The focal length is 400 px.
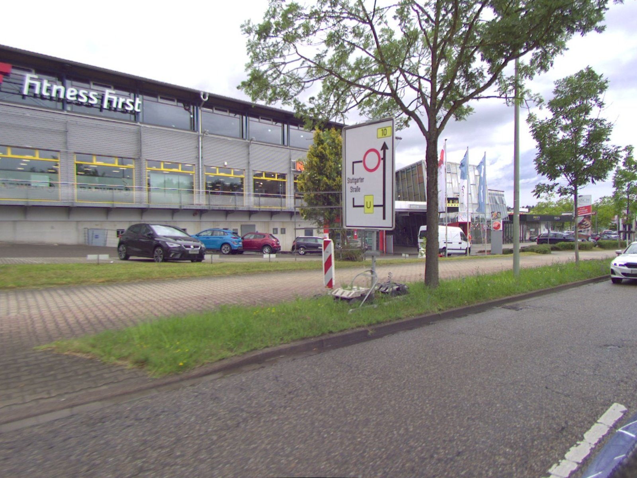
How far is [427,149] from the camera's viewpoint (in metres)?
8.96

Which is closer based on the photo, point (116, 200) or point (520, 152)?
point (520, 152)

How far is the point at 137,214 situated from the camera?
2569cm

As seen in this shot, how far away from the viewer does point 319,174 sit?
17.3 meters

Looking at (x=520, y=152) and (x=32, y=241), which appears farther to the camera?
(x=32, y=241)

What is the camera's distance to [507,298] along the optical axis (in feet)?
30.9

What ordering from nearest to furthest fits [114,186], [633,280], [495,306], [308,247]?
1. [495,306]
2. [633,280]
3. [114,186]
4. [308,247]

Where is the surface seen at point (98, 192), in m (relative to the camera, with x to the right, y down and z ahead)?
(-12.84, -2.60, 22.81)

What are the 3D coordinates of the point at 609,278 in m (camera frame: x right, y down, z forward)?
(10.93, 1.43, 15.03)

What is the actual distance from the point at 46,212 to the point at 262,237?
1290 centimetres

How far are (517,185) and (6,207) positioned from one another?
2478 cm

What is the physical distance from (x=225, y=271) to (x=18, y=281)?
5.14 m

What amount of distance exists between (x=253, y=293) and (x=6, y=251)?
14.3 meters

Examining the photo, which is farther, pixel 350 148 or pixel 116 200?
pixel 116 200

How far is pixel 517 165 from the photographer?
12.3 m

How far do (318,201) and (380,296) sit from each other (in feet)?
33.9

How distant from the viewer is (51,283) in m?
9.16

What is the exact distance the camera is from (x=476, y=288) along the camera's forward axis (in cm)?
917

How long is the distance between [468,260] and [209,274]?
44.4 feet

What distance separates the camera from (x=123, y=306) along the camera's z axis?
7259 millimetres

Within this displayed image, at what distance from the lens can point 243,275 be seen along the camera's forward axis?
11932 millimetres

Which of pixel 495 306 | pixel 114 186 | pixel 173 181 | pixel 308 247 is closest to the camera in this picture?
pixel 495 306

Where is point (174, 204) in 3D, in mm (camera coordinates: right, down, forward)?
(-9454, -2181, 25796)
